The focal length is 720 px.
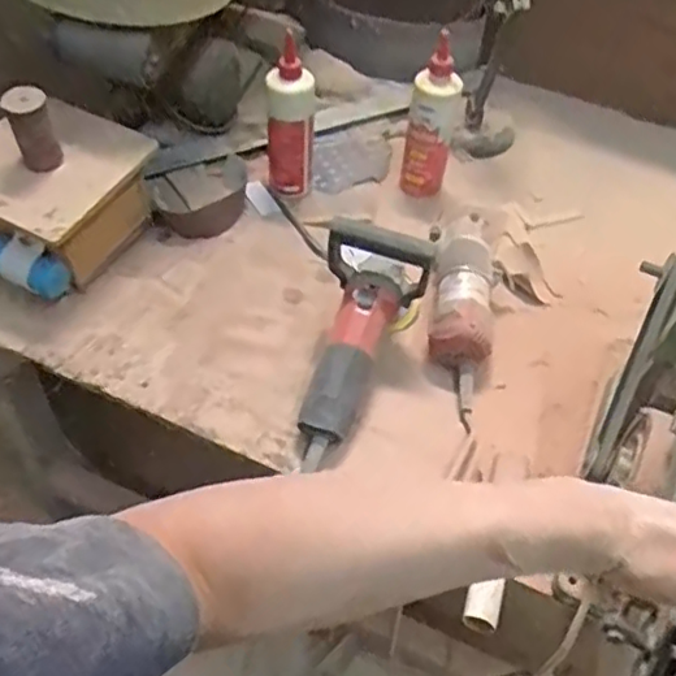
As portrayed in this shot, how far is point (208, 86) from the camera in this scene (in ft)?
3.663

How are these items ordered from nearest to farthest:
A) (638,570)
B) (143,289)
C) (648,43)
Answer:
(638,570), (143,289), (648,43)

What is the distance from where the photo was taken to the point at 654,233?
1087mm

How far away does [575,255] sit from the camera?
3.390 ft

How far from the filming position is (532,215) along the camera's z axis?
107.9 cm

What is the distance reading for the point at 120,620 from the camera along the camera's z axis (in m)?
0.266

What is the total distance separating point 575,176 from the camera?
115.9 centimetres

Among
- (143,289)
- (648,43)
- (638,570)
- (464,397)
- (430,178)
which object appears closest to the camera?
(638,570)

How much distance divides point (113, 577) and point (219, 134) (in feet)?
2.928

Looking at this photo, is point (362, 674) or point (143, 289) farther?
point (362, 674)

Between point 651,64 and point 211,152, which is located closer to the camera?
point 211,152

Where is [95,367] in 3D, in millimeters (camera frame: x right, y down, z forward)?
(-287, 35, 857)

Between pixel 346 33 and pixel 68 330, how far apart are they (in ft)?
2.275

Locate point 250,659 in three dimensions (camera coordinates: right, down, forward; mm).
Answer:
(-162, 592, 1332)

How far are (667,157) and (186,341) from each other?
85.3cm

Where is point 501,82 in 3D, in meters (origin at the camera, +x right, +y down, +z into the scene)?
(0.275, -0.431, 1.221)

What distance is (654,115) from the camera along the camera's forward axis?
1239mm

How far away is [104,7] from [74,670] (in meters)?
0.727

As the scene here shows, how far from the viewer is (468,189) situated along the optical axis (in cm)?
109.2

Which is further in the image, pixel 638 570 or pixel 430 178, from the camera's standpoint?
pixel 430 178

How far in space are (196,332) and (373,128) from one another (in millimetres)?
477

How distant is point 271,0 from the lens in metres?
1.252

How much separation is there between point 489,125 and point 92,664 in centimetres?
108.5
